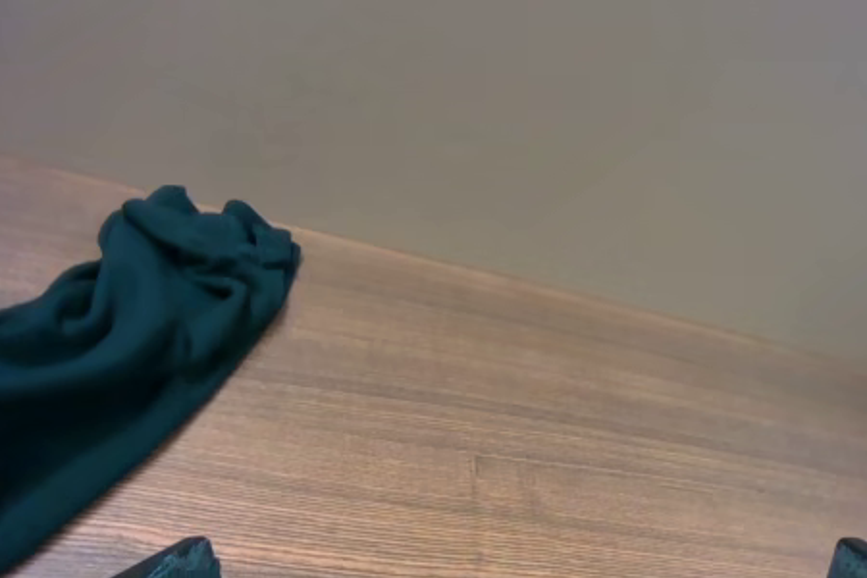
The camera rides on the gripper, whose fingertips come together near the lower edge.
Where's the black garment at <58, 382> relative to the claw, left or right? left
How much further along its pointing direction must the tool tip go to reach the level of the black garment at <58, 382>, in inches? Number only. 6.6
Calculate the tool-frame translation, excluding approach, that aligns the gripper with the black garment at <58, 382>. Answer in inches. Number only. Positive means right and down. [-8.2, 2.5]
